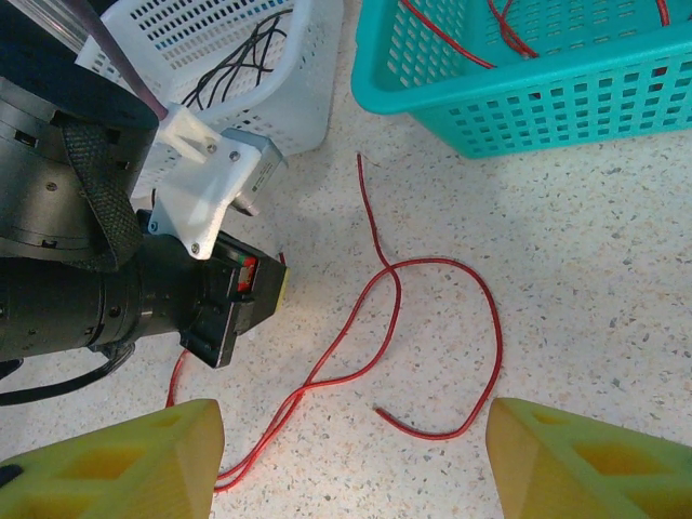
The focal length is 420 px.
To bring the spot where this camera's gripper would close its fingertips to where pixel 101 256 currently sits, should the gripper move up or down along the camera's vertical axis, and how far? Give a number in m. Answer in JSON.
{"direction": "up", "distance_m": 0.037}

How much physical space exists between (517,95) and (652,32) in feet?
0.194

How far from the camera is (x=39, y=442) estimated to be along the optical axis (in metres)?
0.429

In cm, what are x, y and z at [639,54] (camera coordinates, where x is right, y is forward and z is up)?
(11.7, 16.7, 8.4)

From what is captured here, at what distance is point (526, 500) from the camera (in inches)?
2.97

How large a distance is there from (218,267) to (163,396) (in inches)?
7.86

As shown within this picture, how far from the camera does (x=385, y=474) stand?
0.255m

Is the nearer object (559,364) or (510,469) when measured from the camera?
(510,469)

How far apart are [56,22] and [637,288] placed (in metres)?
0.867

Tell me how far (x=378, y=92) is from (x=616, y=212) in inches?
6.17

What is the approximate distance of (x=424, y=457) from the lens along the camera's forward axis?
9.75 inches

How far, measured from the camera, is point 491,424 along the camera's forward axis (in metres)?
0.091

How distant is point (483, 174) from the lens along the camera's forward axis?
301 millimetres

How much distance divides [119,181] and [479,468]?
226mm

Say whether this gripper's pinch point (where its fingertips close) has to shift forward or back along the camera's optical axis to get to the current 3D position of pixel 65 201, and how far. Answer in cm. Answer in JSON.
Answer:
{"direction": "forward", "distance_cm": 5.4}

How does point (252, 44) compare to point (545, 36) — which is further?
point (252, 44)

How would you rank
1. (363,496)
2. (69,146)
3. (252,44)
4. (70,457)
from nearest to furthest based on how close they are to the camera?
(70,457)
(69,146)
(363,496)
(252,44)

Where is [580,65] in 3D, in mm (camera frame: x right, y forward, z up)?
(98, 177, 84)

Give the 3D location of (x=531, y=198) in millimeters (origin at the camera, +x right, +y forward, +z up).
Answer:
(121, 277, 43)

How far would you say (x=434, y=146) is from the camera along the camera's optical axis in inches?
13.05

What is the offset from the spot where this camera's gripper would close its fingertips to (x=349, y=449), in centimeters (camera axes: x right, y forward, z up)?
(0.0, 17.8, -8.5)

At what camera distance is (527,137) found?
26.3 centimetres

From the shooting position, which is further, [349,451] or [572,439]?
[349,451]

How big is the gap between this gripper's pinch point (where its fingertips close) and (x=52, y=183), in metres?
0.129

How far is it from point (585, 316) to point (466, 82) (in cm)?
14.3

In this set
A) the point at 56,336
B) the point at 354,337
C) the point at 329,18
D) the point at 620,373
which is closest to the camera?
the point at 56,336

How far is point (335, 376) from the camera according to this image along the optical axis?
0.296 metres
